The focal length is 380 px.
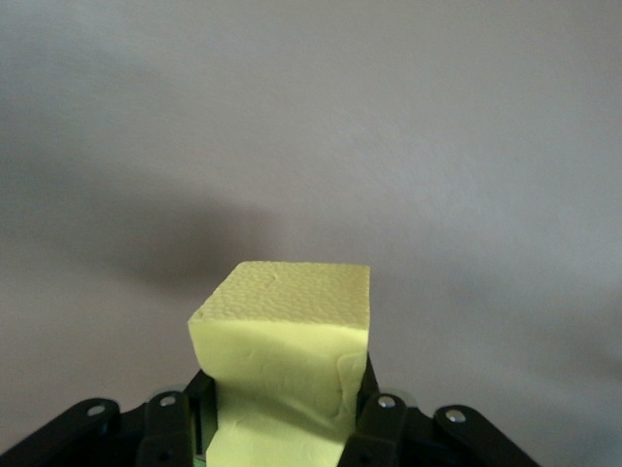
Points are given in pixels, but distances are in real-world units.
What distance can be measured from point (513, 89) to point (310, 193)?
162 millimetres

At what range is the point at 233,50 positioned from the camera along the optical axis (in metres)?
0.228

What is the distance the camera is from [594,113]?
0.916 feet

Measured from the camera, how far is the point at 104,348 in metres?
0.265

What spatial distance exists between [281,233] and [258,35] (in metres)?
0.126

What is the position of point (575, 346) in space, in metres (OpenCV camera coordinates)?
(0.238, 0.099, 0.340)

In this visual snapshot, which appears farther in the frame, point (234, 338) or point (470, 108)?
point (470, 108)

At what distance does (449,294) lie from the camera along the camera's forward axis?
0.989ft

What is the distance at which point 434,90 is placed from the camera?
0.255m

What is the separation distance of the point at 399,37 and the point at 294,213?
0.133 m

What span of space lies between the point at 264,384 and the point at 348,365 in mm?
28

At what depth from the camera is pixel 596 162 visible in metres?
0.291

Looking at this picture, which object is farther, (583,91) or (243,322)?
(583,91)

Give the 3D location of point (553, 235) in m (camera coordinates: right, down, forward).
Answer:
(0.194, -0.001, 0.303)

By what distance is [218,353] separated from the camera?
0.120 metres

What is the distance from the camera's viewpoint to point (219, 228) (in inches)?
10.08

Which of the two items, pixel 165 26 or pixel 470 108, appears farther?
pixel 470 108
